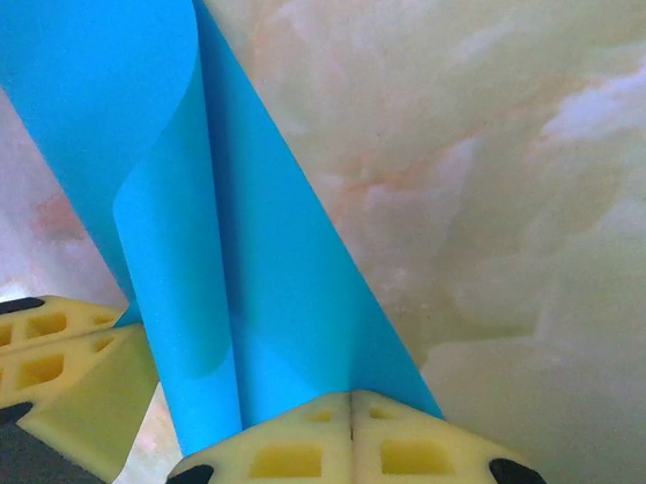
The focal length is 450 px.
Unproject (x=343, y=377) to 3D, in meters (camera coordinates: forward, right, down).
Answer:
(0.091, 0.004, 0.027)

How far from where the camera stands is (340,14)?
0.065 m

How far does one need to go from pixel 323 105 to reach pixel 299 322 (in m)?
0.043

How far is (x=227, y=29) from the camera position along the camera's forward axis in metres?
0.080

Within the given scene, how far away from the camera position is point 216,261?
9.6 cm

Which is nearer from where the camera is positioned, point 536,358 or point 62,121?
point 536,358

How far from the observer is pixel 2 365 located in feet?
0.387

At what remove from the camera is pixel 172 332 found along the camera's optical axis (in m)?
0.101

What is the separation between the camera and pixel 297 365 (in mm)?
98

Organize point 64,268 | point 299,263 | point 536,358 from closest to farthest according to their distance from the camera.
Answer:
1. point 536,358
2. point 299,263
3. point 64,268

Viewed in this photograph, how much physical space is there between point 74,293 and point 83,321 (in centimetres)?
6.6

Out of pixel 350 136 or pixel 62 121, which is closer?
pixel 350 136

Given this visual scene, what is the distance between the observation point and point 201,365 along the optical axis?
0.106 m

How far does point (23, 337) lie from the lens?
0.420ft

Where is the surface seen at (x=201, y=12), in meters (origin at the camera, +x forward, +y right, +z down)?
(0.082, -0.022, -0.042)

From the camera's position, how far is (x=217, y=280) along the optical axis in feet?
0.322

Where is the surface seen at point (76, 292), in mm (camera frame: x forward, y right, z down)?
(187, -101, 21)

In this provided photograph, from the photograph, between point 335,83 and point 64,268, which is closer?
point 335,83

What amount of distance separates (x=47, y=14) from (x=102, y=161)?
3.8cm

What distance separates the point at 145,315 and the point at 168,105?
0.047 meters

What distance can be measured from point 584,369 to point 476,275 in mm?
19

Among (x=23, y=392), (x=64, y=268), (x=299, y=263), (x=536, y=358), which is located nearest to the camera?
(x=536, y=358)

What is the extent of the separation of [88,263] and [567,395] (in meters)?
0.160
